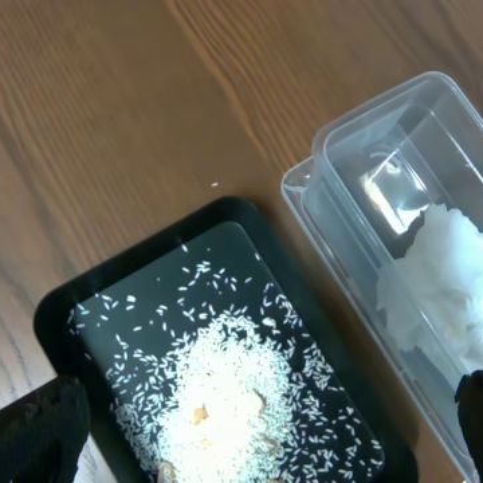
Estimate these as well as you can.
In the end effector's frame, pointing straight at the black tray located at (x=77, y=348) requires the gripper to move down.
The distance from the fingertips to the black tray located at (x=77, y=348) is 29.9 centimeters.
